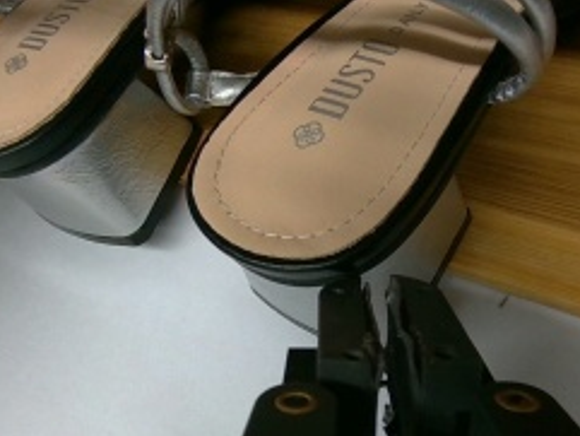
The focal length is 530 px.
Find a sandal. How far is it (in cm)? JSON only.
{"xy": [323, 196], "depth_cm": 10.7}
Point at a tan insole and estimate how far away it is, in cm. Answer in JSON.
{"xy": [316, 150], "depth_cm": 11.2}
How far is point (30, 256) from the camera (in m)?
0.205
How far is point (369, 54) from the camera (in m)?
0.122
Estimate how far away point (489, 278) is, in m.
0.145
